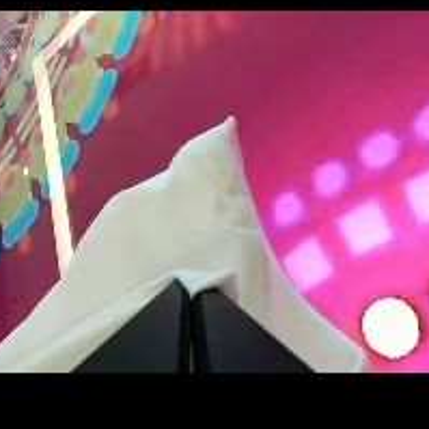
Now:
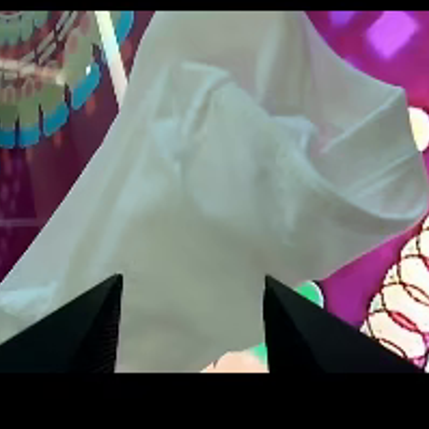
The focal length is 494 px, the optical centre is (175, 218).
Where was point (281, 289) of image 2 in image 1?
on the gripper
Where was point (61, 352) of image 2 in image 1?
on the gripper
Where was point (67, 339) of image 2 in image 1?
on the gripper
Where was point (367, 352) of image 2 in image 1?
on the gripper
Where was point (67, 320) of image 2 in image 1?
on the gripper
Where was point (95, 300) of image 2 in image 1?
on the gripper
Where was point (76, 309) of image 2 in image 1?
on the gripper
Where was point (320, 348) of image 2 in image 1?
on the gripper
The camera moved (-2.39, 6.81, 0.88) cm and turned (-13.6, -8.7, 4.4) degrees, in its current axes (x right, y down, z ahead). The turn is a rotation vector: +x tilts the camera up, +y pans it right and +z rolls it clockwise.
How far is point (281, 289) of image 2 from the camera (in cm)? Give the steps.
Same point in image 1: it moves with the camera, so can't triangulate
Depth ≈ 15.1 cm
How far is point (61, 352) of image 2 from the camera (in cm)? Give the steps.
Same point in image 1: it moves with the camera, so can't triangulate
Depth ≈ 11.0 cm
